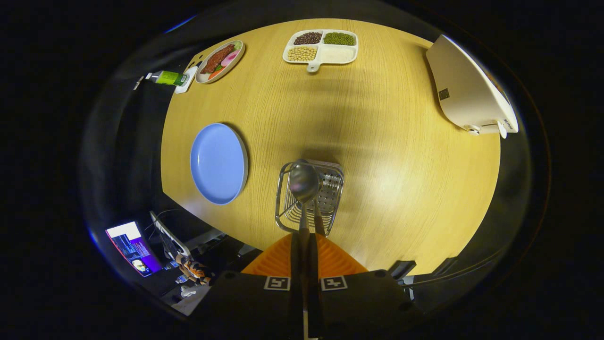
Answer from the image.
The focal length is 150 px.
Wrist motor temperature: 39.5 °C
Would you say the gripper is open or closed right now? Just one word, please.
Closed

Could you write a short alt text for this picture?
Fisheye view from a gripper over a wooden table set with dishes, a wire rack and a divided tray of beans.

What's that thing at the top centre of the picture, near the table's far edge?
A white divided tray holding beans

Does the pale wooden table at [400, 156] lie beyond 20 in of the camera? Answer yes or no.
no

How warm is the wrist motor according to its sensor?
39.5 °C

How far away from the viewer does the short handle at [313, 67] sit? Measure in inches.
9 in

